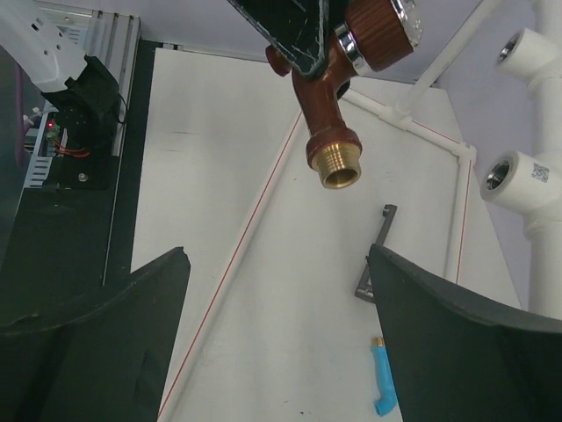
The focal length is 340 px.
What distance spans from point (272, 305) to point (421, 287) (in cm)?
46.2

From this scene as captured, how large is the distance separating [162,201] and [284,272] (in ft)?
0.772

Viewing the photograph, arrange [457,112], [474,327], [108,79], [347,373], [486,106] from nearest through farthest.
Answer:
[474,327], [108,79], [347,373], [486,106], [457,112]

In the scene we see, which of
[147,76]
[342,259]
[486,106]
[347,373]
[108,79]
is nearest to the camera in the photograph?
[108,79]

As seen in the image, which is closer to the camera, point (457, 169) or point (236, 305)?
point (236, 305)

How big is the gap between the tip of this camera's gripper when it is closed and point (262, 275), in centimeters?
41.8

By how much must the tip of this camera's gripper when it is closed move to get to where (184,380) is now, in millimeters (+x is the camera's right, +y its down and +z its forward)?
(-131, 207, 315)

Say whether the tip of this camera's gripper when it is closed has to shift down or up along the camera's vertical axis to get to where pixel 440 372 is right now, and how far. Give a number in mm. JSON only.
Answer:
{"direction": "down", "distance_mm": 22}

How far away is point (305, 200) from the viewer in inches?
25.10

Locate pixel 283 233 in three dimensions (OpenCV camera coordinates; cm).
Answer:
(0.2, 3.1, 59.8)

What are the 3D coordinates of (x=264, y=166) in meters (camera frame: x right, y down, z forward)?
(-0.033, -0.092, 0.647)

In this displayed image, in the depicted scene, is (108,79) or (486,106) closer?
(108,79)

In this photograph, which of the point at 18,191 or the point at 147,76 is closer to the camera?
the point at 18,191

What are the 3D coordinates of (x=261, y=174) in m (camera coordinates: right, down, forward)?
(-0.039, -0.076, 0.638)

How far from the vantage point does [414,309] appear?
10.2 centimetres

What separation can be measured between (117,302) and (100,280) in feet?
1.555

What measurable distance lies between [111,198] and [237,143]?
9.57 inches

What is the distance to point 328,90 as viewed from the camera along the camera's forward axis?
176mm

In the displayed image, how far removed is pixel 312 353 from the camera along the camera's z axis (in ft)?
1.725

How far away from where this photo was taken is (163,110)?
646 millimetres

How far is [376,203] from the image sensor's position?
0.674 m

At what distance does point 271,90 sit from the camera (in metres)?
0.731

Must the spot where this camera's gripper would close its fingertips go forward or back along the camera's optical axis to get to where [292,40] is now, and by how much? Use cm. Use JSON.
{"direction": "forward", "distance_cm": 3.0}

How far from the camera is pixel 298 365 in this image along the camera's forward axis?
51.4 centimetres

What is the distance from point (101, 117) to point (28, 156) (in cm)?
17.4

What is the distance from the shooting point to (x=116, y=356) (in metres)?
0.085

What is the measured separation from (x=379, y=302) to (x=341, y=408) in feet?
1.464
